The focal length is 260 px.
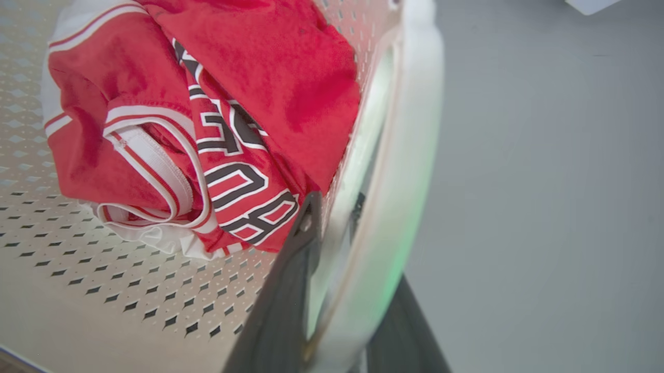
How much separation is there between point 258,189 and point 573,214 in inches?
15.63

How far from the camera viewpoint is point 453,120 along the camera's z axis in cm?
33.4

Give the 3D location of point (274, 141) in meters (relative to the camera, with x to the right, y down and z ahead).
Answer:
(-0.036, -0.028, 0.165)

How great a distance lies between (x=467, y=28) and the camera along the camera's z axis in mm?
315

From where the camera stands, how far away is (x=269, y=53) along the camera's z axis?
159 millimetres

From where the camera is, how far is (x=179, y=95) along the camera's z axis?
181 millimetres

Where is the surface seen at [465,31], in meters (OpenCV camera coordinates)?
(0.172, -0.194, 0.316)

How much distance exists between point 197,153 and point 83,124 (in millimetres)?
90

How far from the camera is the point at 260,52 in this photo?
6.26 inches

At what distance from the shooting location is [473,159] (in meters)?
0.34

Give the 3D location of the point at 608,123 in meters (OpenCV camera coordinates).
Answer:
(0.371, -0.081, 0.319)

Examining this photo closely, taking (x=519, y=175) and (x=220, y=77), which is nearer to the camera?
(x=220, y=77)

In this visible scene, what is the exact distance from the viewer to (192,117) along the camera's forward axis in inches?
7.14

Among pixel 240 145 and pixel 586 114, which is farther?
pixel 586 114

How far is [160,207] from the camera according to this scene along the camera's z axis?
195 mm

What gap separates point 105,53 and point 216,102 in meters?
0.10

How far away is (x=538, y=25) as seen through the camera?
309mm

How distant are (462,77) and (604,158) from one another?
0.23 metres

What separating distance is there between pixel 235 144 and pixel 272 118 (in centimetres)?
3.3

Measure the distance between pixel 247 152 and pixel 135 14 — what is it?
0.13 m
